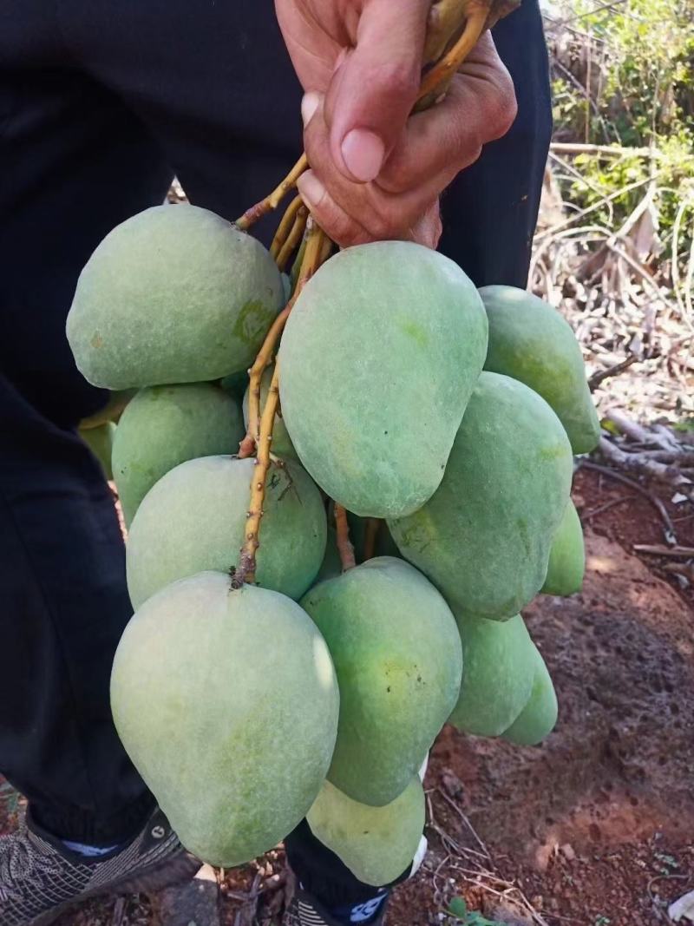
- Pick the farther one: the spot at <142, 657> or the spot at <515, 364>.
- the spot at <515, 364>
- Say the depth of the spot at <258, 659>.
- 434 millimeters
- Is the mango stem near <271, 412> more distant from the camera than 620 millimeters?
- no
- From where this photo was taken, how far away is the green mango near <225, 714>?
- 429 millimeters
